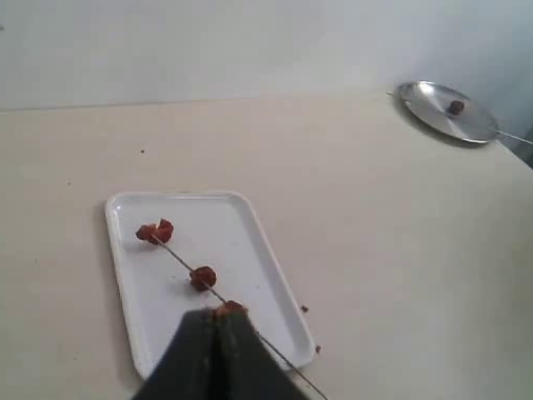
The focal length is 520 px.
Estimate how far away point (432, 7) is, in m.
0.938
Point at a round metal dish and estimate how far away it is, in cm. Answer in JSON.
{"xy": [440, 112], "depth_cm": 101.7}
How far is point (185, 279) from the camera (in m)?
0.585
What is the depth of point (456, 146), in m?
0.953
